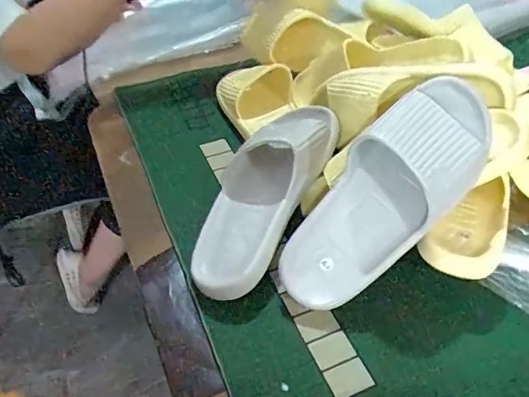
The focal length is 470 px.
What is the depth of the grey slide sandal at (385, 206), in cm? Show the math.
Opposite edges: (479, 97), (286, 291)
Actual size: about 27.2 cm
Size in pixels = sqrt((479 - 286)^2 + (291 - 97)^2) = 274 px
Distance from the camera = focal length * actual size / size in pixels = 470 * 27.2 / 274 = 46.7 cm
